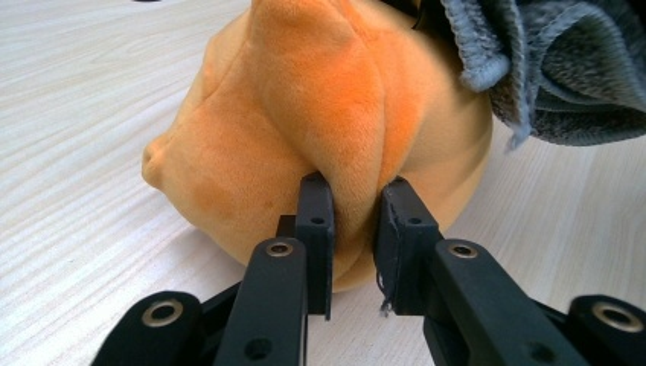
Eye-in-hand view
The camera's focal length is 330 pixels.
<question>How far into the scene is the orange plush toy located at (320, 124), counting from the camera in millimetres? Return JSON.</question>
<answer>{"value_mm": 93}</answer>
<question>How far into the scene is point (517, 211), counting from the camera in millimetres? Return JSON.</question>
<answer>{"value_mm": 211}</answer>
<question>How far into the scene is point (63, 177), counting from the camera in millimetres? Return JSON.</question>
<answer>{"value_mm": 176}</answer>
<question>How far into the scene is point (395, 98), counting from the camera in millimetres? Return JSON.</question>
<answer>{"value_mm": 108}</answer>
<question>How far into the scene is point (137, 22), counting from the camera in millimetres? Return JSON.</question>
<answer>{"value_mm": 285}</answer>
<question>How far into the scene is point (619, 69), counting from the camera in millimetres? Return JSON.</question>
<answer>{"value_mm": 105}</answer>
